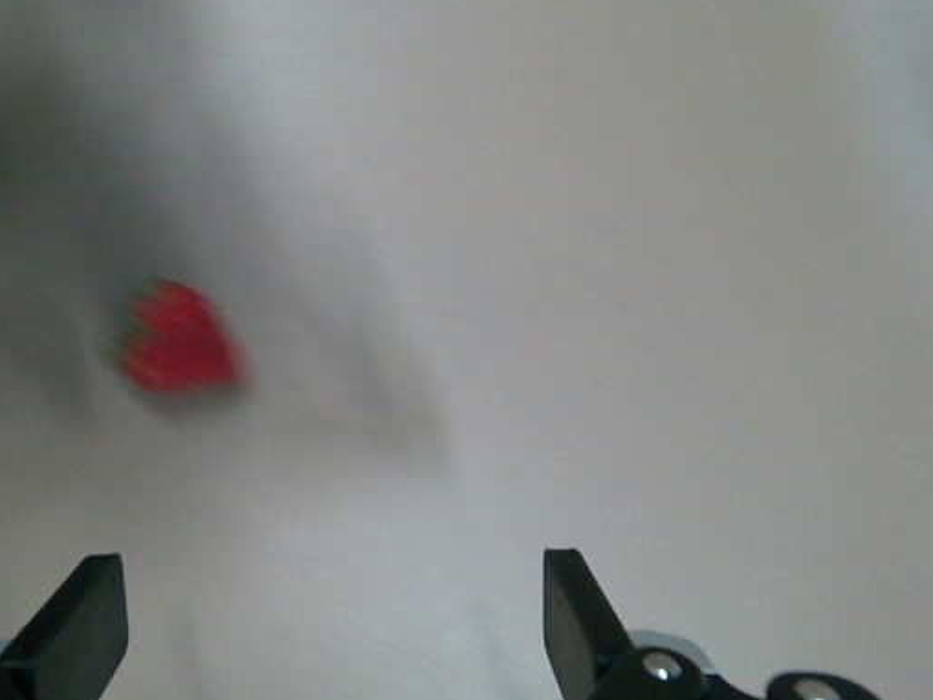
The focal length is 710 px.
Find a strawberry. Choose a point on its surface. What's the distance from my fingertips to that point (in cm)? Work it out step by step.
Where the fingertips would meet: pixel (335, 563), depth ≈ 16.4 cm
Strawberry: pixel (180, 339), depth ≈ 20.8 cm
Ahead = object depth - fingertip depth = 20.8 - 16.4 = 4.4 cm
Right of the fingertips ≈ -4.8 cm
Down from the fingertips ≈ -5.0 cm
Distance = √(ahead² + right² + down²) = √(4.4² + (-4.8)² + (-5.0)²) = 8.2 cm
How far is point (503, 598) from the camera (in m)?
0.218
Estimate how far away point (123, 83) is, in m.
0.209
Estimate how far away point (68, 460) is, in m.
0.200
